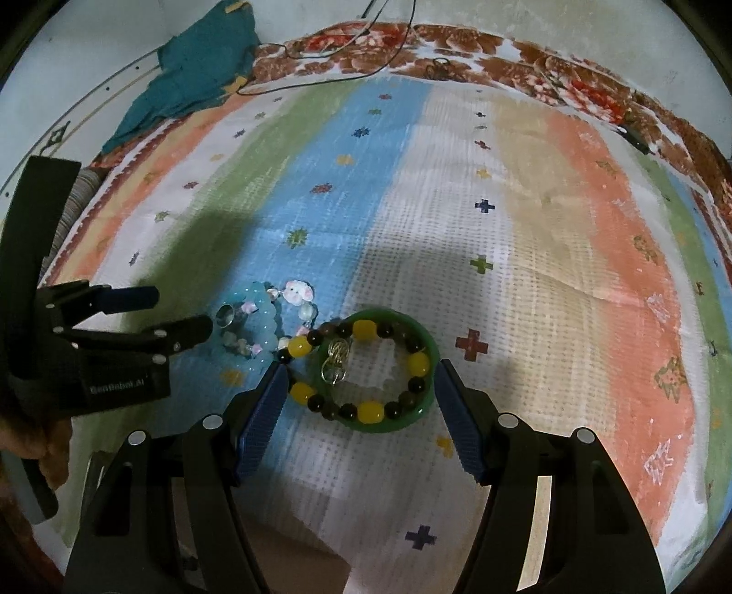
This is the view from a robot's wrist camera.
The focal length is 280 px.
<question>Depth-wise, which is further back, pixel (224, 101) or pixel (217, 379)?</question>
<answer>Pixel (224, 101) is farther.</answer>
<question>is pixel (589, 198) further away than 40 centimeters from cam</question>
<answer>no</answer>
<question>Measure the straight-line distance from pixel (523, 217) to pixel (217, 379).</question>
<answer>Around 26.1 centimeters.</answer>
